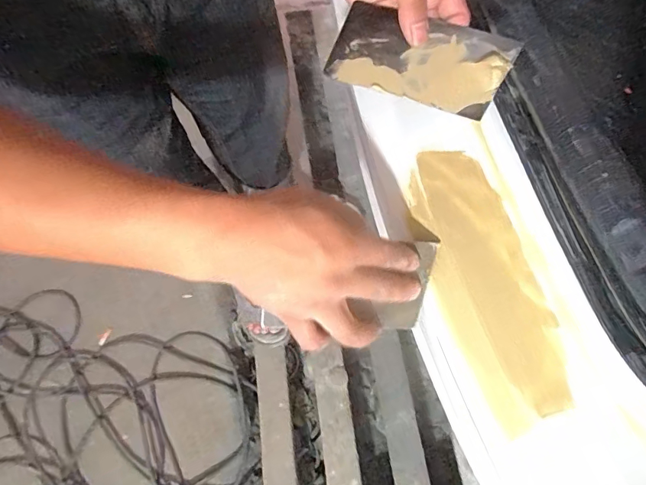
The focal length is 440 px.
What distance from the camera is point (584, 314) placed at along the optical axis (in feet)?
0.984

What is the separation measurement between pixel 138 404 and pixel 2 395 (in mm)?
296

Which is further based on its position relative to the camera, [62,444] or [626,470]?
[62,444]

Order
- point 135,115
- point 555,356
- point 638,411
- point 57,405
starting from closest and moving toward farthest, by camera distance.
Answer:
point 638,411
point 555,356
point 135,115
point 57,405

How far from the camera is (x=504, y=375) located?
31.2 cm

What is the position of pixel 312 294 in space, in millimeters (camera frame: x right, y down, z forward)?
(-5, 34, 293)

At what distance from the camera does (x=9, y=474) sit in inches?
38.46

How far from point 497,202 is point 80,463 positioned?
100.1 cm

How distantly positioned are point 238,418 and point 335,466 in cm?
23.9

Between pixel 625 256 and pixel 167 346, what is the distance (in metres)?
0.941

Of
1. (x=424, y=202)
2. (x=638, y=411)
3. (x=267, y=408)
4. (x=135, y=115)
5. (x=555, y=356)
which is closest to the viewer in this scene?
(x=638, y=411)

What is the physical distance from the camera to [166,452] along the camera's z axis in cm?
95.3

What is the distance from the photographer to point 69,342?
3.498ft

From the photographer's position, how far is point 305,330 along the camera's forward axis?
0.314 metres

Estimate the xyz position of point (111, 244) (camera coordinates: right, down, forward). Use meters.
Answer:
(-0.121, 0.001, 0.272)

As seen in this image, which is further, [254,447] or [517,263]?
[254,447]

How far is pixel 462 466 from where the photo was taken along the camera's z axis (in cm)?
84.4

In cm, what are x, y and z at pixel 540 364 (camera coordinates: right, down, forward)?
(16.1, 9.0, 30.8)

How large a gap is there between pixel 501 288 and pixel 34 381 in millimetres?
1045

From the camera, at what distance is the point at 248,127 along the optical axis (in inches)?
29.29

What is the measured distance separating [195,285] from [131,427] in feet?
1.027

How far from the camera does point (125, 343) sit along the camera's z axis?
41.10 inches

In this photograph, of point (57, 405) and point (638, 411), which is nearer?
point (638, 411)
